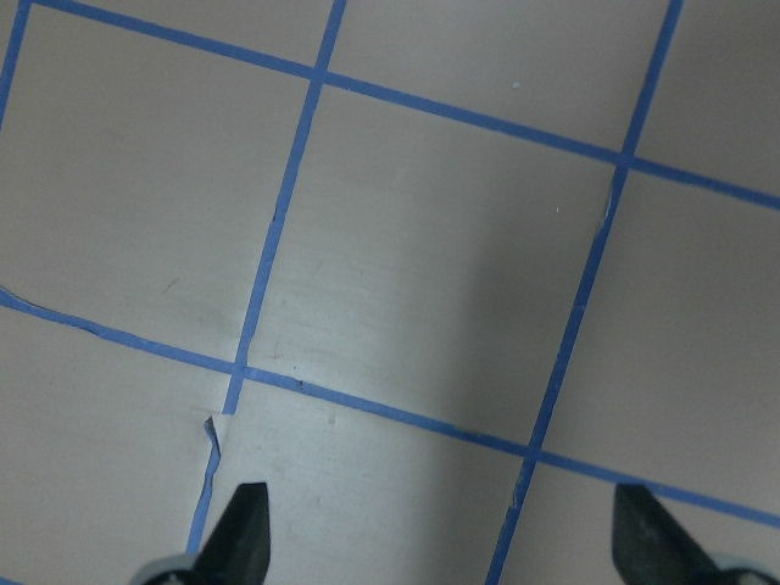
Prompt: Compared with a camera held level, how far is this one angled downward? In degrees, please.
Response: approx. 83 degrees

